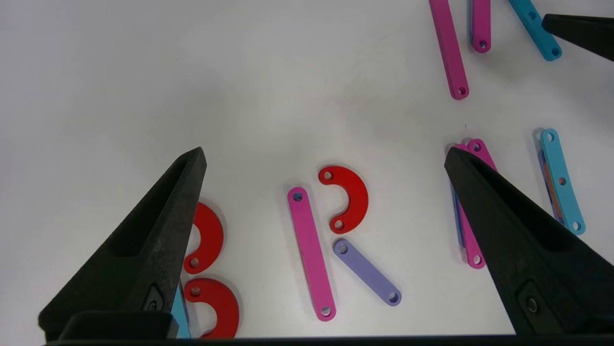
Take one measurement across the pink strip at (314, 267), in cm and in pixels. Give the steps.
Actual size ≈ 13.2 cm
Edge pixels: (295, 188), (327, 320)
Size in pixels = √((327 − 295)² + (320 − 188)²) = 136 px
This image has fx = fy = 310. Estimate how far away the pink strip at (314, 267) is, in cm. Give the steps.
Distance = focal length × actual size / size in pixels = 310 × 13.2 / 136 = 30.1 cm
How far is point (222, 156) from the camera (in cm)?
30.9
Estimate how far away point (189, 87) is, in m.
0.31
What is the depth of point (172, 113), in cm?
30.9
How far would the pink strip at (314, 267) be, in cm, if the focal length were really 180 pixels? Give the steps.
Distance = focal length × actual size / size in pixels = 180 × 13.2 / 136 = 17.5 cm
